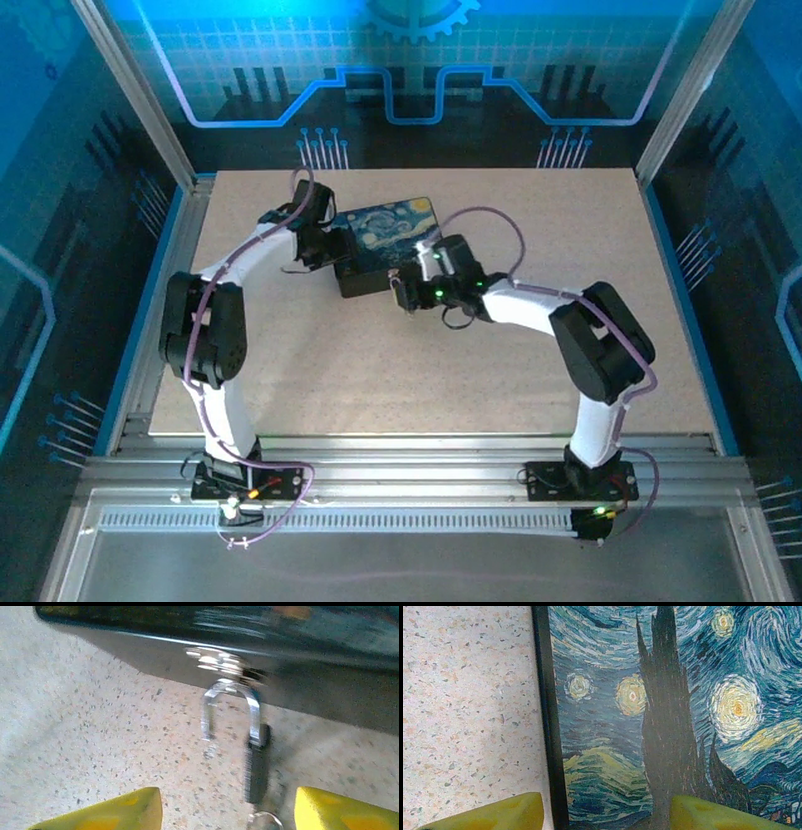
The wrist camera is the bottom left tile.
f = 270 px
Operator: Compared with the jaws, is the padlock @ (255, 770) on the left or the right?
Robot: right
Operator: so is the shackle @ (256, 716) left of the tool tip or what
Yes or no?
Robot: no
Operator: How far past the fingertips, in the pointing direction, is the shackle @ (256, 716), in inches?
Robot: 1.3 in
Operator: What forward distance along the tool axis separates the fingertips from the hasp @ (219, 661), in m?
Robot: 0.026 m
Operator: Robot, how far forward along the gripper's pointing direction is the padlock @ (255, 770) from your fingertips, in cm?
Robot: 3.0 cm
